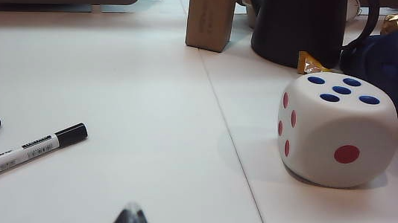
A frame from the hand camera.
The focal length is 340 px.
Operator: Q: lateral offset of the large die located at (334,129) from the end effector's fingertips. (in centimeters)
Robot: 14.9 cm to the right.
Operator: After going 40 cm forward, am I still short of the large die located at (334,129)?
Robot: Nope.
